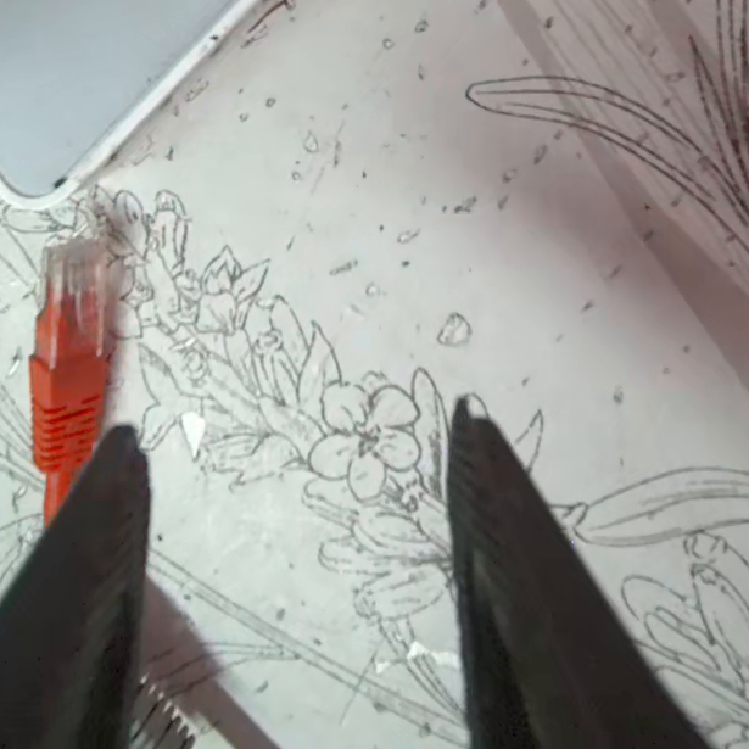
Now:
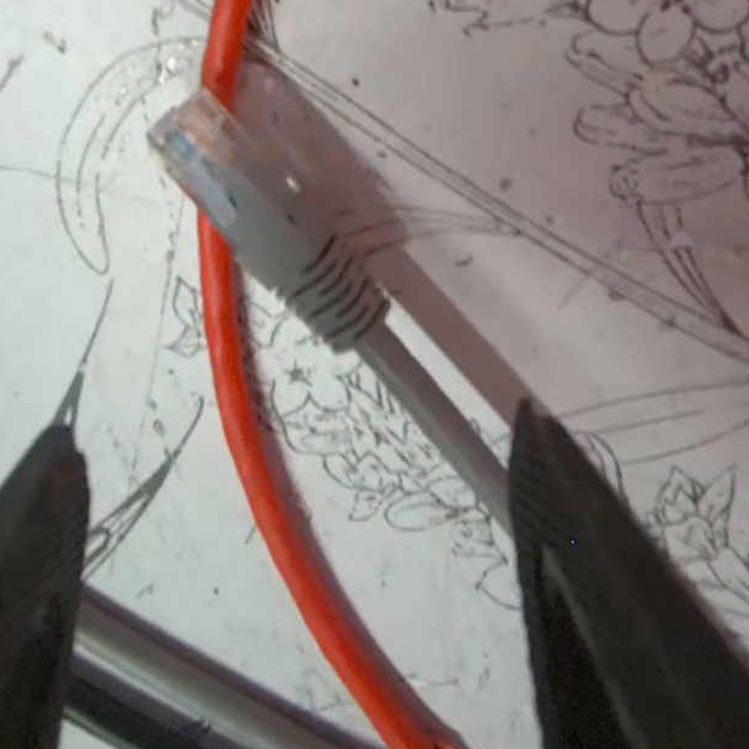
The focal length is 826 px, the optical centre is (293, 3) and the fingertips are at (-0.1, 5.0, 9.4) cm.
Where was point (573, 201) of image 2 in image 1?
[331, 624]
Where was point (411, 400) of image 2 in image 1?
out of view
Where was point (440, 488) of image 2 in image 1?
out of view
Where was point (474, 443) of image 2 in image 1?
out of view
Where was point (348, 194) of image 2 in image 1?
[166, 636]
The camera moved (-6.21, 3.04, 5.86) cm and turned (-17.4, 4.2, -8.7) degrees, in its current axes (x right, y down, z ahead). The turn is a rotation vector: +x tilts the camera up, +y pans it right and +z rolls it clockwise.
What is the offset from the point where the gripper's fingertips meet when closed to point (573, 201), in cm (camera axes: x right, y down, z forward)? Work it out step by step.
Same point in image 1: (331, 624)
Lens distortion: small
Corrected for the turn = (331, 624) rotated by (17.4, -4.2, 8.7) degrees = (206, 293)
Disparity in x = 206 - 573 = -367 px
Pixels from centre = 206 - 293 = -87 px
Depth = (focal length * move right - pixels from centre * move ahead) / disparity = (826 * (-6.21) - (-87) * 5.86) / (-367) = (-5129.46 - (-509.82)) / (-367) = -4619.64 / (-367) = 12.6 cm
Right of the camera ≈ 4.3 cm
Down from the camera ≈ 2.8 cm
From the fingertips = (right, down, depth) - fingertips = (4.3, 2.8, 12.6) - (-0.1, 5.0, 9.4) = (4.4, -2.2, 3.2) cm
Between the fingers? no
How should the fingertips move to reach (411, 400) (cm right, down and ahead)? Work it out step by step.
Same point in image 1: out of view, so can't triangulate
Depth ≈ 13.3 cm
Right of the camera ≈ 1.9 cm
Down from the camera ≈ 6.0 cm
From the fingertips = (right, down, depth) - fingertips = (1.9, 6.0, 13.3) - (-0.1, 5.0, 9.4) = (2.0, 1.0, 3.9) cm
Between the fingers? no
